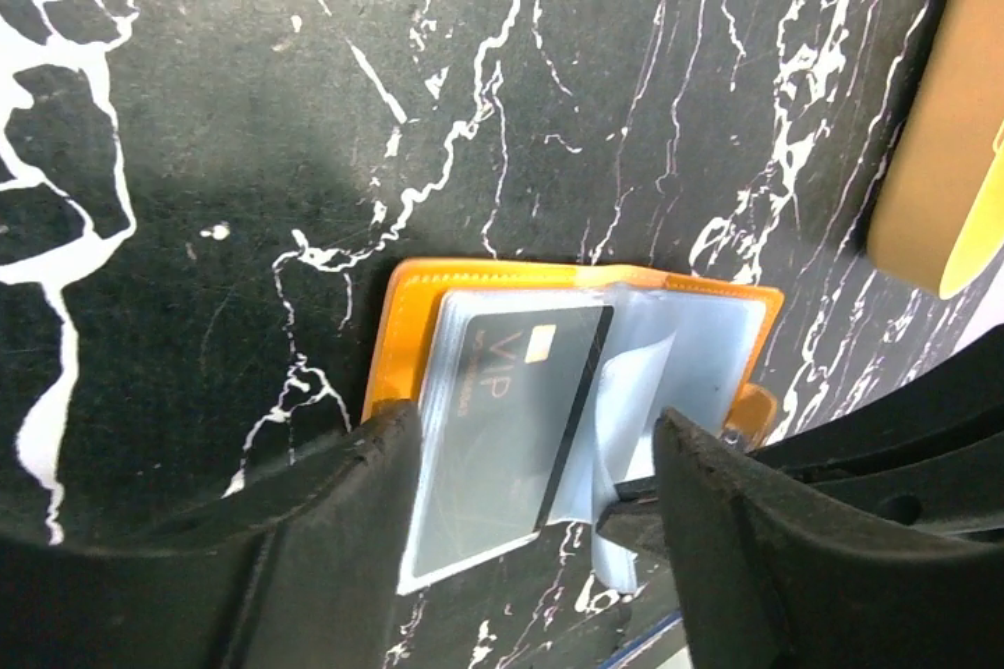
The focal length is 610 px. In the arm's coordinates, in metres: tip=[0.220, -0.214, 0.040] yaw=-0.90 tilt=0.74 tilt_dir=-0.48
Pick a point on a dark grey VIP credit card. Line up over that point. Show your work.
Dark grey VIP credit card: pixel (530, 351)
Going straight down, the gripper lands at: (484, 372)
Offset right in the image ≈ 0.016 m
Offset up in the image ≈ 0.000 m
Image right, in the arm's axes = (cos(yaw), sin(yaw)) = (cos(-0.90), sin(-0.90)) = (0.622, -0.783)
Image up, in the arm's axes = (-sin(yaw), cos(yaw)) = (0.783, 0.622)
Move = offset right * image right + offset up * image up = 0.016 * (0.622, -0.783) + 0.000 * (0.783, 0.622) = (0.010, -0.013) m
Goal = tip + move = (0.220, -0.214) + (0.010, -0.013) = (0.230, -0.227) m
Length of the move = sqrt(0.010^2 + (-0.013)^2) = 0.016 m
Lined up before the move (within 0.02 m)? 0.016 < 0.02, so yes
